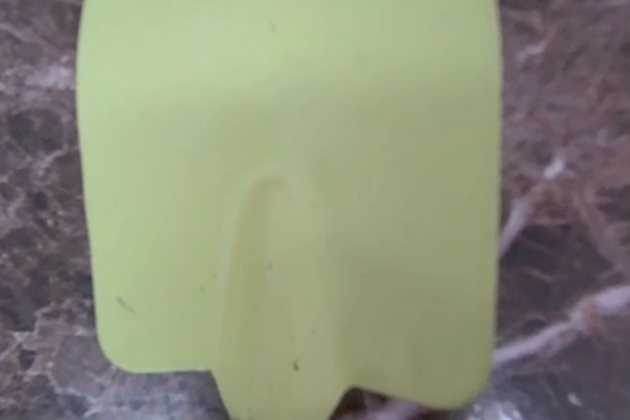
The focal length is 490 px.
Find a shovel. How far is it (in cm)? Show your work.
Position in the image: (290, 20)
Endpoints: (84, 188), (498, 188)
Size in the image = 498 - 84 = 414 px
Actual size ≈ 7.2 cm
Depth = focal length × actual size / size in the image = 490 × 7.2 / 414 = 8.5 cm
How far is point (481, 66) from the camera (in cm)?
8.0
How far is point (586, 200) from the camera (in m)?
0.08
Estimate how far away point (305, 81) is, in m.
0.08
